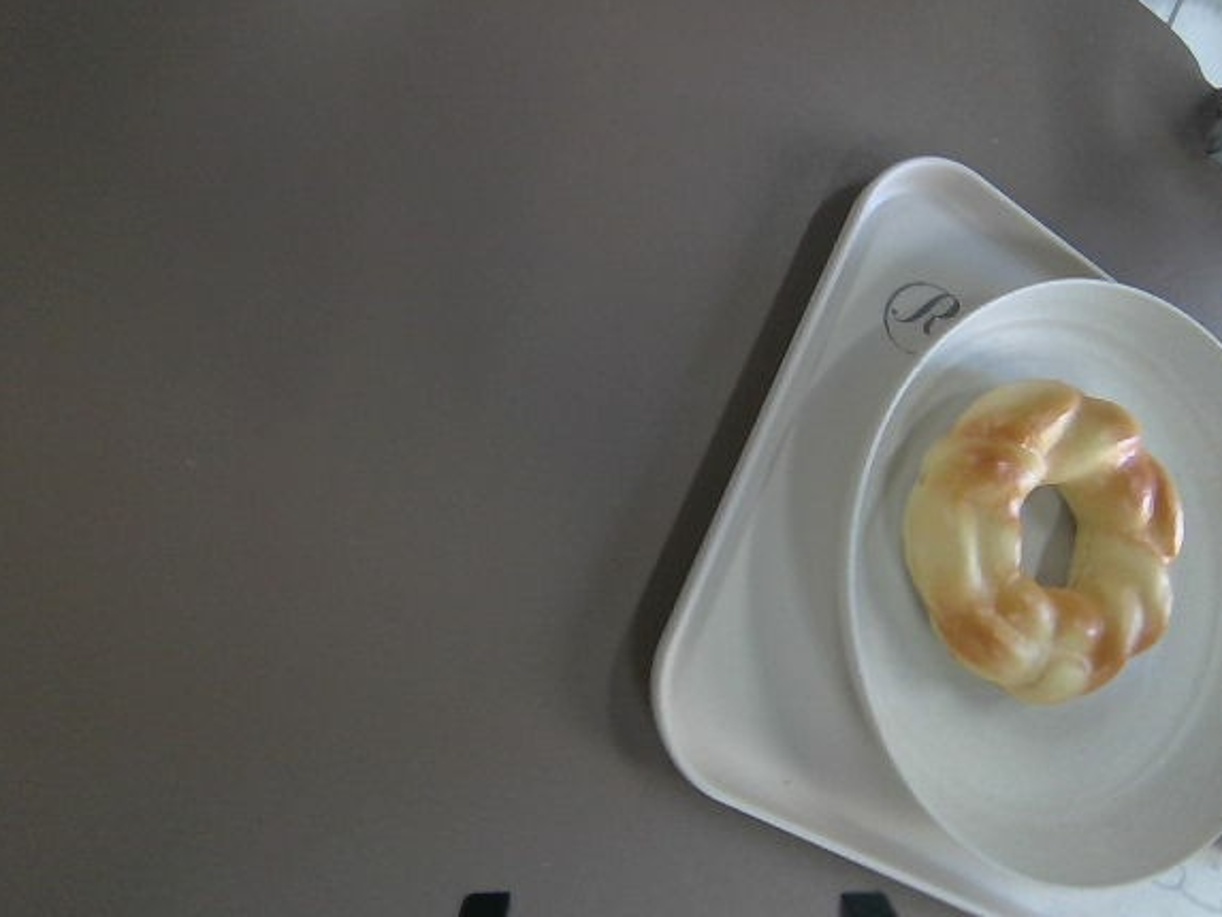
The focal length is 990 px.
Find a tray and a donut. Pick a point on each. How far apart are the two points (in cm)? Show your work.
Tray: pixel (764, 730), depth: about 28.0 cm
Donut: pixel (1048, 645), depth: about 30.8 cm
Gap across the image: about 9.4 cm
Depth gap = 30.8 - 28.0 = 2.8 cm
Distance = sqrt(gap across the image^2 + depth gap^2) = sqrt(9.4^2 + 2.8^2) = 9.8 cm
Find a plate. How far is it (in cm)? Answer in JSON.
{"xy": [1101, 787], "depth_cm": 33.4}
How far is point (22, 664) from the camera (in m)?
0.214
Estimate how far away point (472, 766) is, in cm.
25.1
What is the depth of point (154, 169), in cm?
23.2
